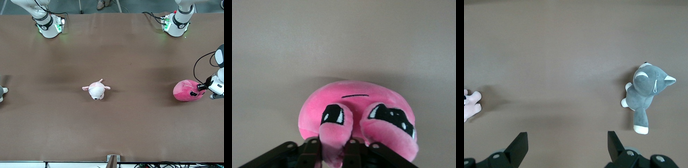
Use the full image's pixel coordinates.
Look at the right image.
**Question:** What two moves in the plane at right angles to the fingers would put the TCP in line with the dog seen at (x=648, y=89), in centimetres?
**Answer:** 26.7 cm to the right and 0.6 cm up

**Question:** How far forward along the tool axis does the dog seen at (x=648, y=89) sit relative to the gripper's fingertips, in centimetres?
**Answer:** 31.6 cm

